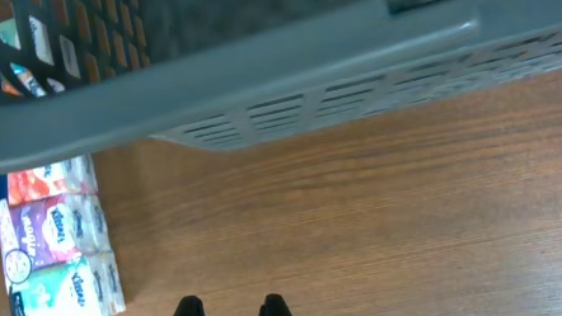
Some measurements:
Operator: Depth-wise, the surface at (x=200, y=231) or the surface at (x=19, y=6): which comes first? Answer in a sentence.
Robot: The nearer one is the surface at (x=19, y=6).
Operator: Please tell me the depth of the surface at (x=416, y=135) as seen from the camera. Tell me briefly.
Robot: Maybe 0.372 metres.
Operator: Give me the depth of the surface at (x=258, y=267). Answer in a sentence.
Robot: It's 0.359 metres away.
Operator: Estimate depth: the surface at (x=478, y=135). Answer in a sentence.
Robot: It's roughly 0.370 metres from the lens.
